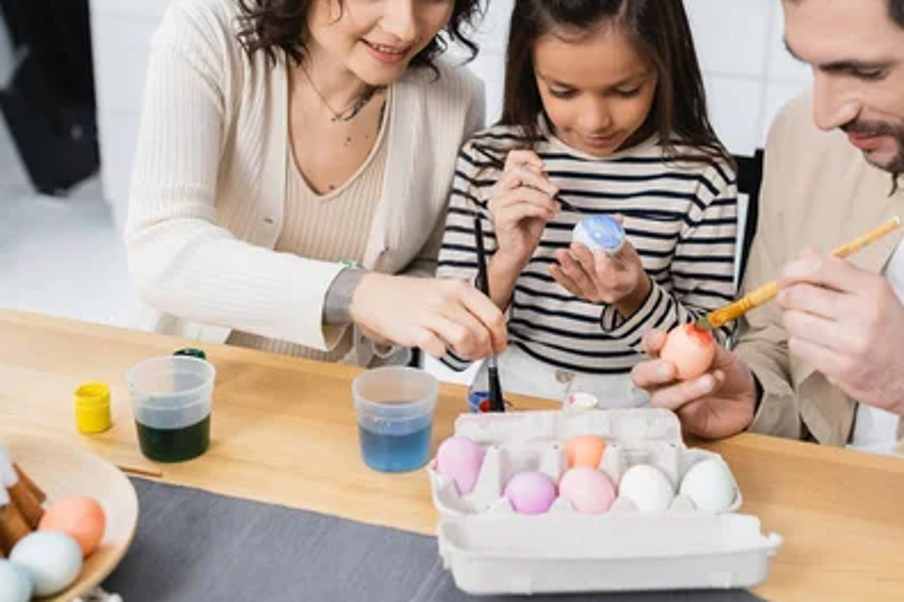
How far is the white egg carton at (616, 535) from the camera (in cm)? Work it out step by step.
Opposite edges: (437, 546), (782, 539)
Physical span ≈ 30.3 cm
Apparent span = √((782 − 437)² + (546 − 539)²) = 345 px
Focal length ≈ 1280 px
Distance from the camera = focal length × physical span ÷ apparent span = 1280 × 30.3 ÷ 345 = 112.4 cm
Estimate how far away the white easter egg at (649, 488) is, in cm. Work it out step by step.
Opposite edges: (618, 490), (674, 490)
Physical span ≈ 5.3 cm
Apparent span = 674 − 618 = 56 px
Distance from the camera = focal length × physical span ÷ apparent span = 1280 × 5.3 ÷ 56 = 121.1 cm
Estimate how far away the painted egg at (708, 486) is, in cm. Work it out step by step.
Opposite edges: (678, 490), (738, 489)
Physical span ≈ 5.8 cm
Apparent span = √((738 − 678)² + (490 − 489)²) = 60 px
Distance from the camera = focal length × physical span ÷ apparent span = 1280 × 5.8 ÷ 60 = 123.7 cm
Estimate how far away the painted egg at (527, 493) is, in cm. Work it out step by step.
Opposite edges: (504, 493), (557, 493)
Physical span ≈ 5.0 cm
Apparent span = 557 − 504 = 53 px
Distance from the camera = focal length × physical span ÷ apparent span = 1280 × 5.0 ÷ 53 = 120.8 cm
